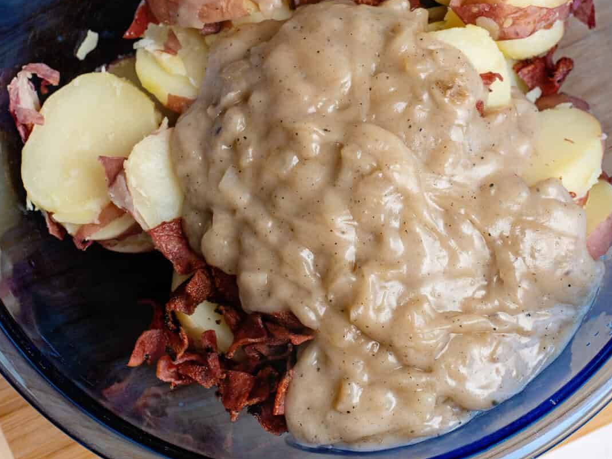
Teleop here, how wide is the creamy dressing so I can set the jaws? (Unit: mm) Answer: 137 millimeters
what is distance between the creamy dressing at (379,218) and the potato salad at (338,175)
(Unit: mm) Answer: 18 millimeters
